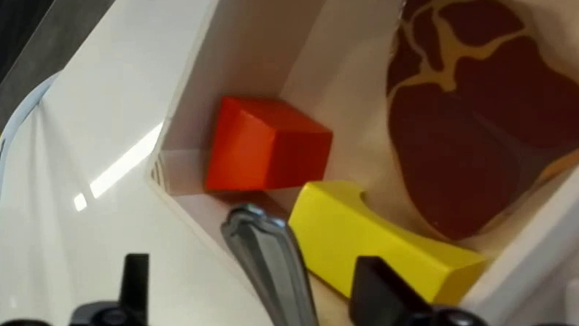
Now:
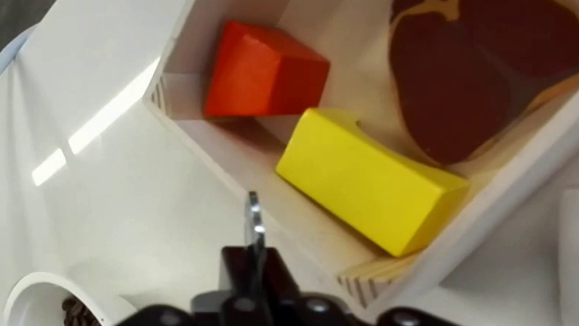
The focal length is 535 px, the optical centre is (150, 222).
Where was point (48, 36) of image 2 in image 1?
[69, 85]
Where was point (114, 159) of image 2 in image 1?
[126, 209]
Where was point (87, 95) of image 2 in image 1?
[103, 145]
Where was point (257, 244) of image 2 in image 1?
moved
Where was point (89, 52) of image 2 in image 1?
[106, 102]
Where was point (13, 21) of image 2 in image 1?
[58, 54]
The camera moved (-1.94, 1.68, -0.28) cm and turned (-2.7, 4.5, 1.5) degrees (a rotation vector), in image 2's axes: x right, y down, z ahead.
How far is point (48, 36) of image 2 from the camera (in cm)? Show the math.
Match in image 1: (69, 85)
Lens distortion: small
With the camera's turn undone = (69, 85) rotated by (2.7, -4.5, -1.5) degrees = (20, 58)
Parallax in x = 20 − 48 = -28 px
Pixels from centre = 20 − 150 = -130 px
Depth = (focal length × move right − pixels from centre × move ahead) / parallax = (535 × (-1.94) − (-130) × (-0.28)) / (-28) = (-1037.9 − 36.4) / (-28) = -1074.3 / (-28) = 38.4 cm
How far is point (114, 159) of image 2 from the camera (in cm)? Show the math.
Match in image 1: (126, 209)
Lens distortion: small
With the camera's turn undone = (126, 209) rotated by (2.7, -4.5, -1.5) degrees = (83, 185)
Parallax in x = 83 − 114 = -31 px
Pixels from centre = 83 − 150 = -67 px
Depth = (focal length × move right − pixels from centre × move ahead) / parallax = (535 × (-1.94) − (-67) × (-0.28)) / (-31) = (-1037.9 − 18.76) / (-31) = -1056.66 / (-31) = 34.1 cm
